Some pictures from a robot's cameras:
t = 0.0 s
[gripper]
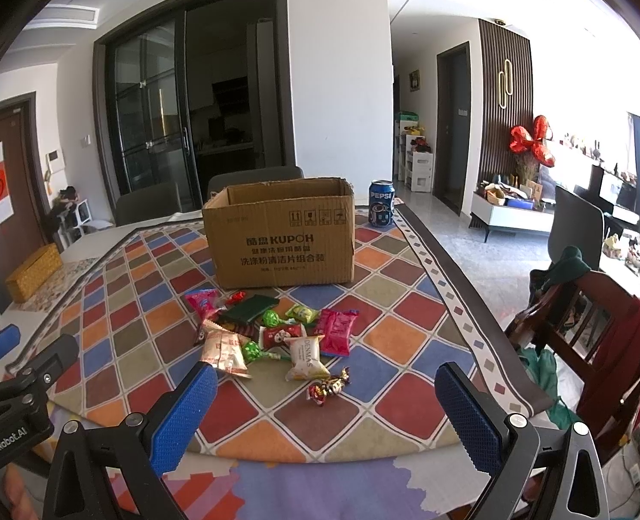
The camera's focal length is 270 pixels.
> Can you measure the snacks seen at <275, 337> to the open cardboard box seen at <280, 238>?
The snacks seen at <275, 337> and the open cardboard box seen at <280, 238> sit about 0.15 m from each other.
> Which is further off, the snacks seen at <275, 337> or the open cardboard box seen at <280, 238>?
Given the snacks seen at <275, 337> and the open cardboard box seen at <280, 238>, the farther one from the lens is the open cardboard box.
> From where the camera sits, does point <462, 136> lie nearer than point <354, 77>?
No.
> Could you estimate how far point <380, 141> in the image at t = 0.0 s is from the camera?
In camera coordinates, point <380, 141> in the image at t = 0.0 s has a depth of 1.48 m.
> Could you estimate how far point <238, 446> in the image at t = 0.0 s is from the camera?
The estimated depth of point <238, 446> in the image at t = 0.0 s from the camera is 0.20 m.
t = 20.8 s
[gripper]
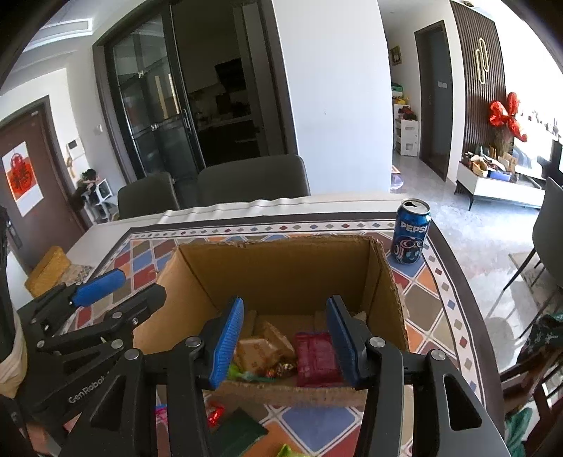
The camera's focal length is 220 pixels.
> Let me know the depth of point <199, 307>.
Judging by eye, point <199, 307> is 0.28 m from the camera.
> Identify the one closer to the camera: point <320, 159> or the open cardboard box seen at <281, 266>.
Between the open cardboard box seen at <281, 266> and point <320, 159>, the nearer to the camera turns out to be the open cardboard box seen at <281, 266>.
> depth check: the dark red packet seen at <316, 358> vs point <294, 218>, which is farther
Between the dark red packet seen at <316, 358> and point <294, 218>, the more distant from the lens is point <294, 218>.
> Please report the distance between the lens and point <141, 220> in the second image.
Measured from the camera, point <141, 220> in the second image is 0.71 m away.
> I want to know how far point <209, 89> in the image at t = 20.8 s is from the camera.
Point <209, 89> in the image at t = 20.8 s is at a depth of 2.69 m.
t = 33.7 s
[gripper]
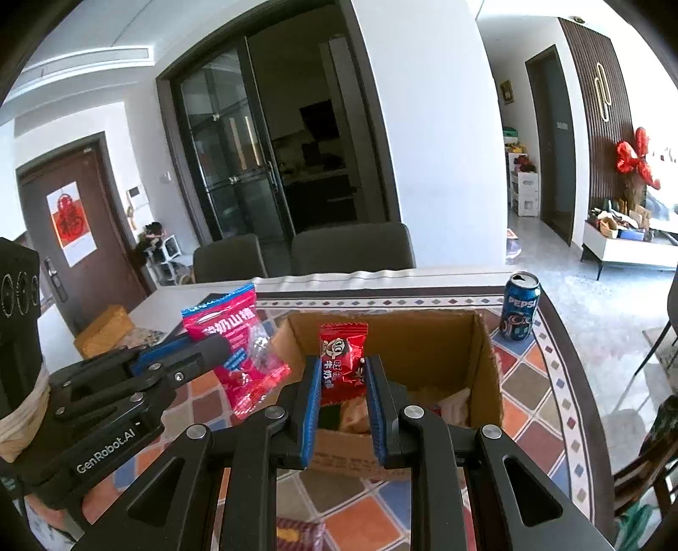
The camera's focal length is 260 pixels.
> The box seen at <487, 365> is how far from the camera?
Measured from the camera, the box seen at <487, 365> is 0.21 m away.
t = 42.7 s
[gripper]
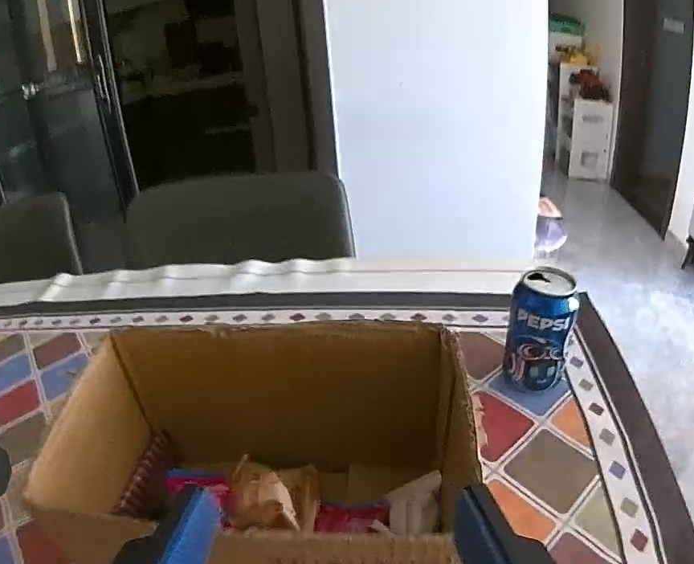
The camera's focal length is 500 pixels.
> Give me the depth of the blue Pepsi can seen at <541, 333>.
In camera coordinates, the blue Pepsi can seen at <541, 333> has a depth of 0.41 m.
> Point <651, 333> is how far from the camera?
The estimated depth of point <651, 333> from the camera is 1.69 m.
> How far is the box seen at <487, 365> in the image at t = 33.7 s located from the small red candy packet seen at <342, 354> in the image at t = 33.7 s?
The vector from the box seen at <487, 365> in the image at t = 33.7 s to the small red candy packet seen at <342, 354> in the image at t = 33.7 s has a length of 0.17 m.
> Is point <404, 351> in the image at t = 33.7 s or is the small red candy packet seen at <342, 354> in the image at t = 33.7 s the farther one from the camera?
When point <404, 351> in the image at t = 33.7 s and the small red candy packet seen at <342, 354> in the image at t = 33.7 s are compared by camera distance, the farther is point <404, 351> in the image at t = 33.7 s.
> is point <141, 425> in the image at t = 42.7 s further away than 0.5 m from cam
No.
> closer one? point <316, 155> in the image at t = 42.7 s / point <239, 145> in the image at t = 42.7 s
Looking at point <316, 155> in the image at t = 42.7 s and point <239, 145> in the image at t = 42.7 s, the camera sits closer to point <316, 155> in the image at t = 42.7 s.
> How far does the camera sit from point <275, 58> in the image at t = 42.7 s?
Looking through the camera, point <275, 58> in the image at t = 42.7 s is about 1.46 m away.
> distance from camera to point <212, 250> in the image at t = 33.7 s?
Measured from the camera, point <212, 250> in the image at t = 33.7 s is 0.98 m away.
